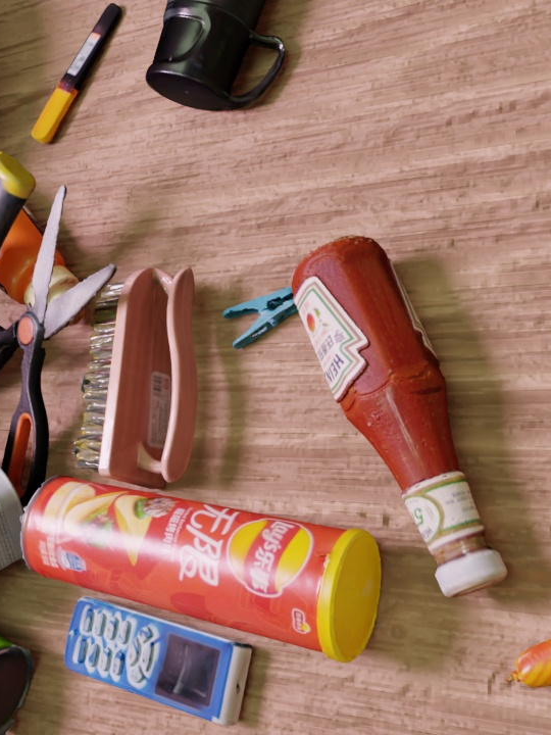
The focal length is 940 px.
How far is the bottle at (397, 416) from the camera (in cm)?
52.0
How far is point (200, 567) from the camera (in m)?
0.526
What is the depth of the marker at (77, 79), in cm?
74.4
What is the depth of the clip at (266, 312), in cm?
60.5
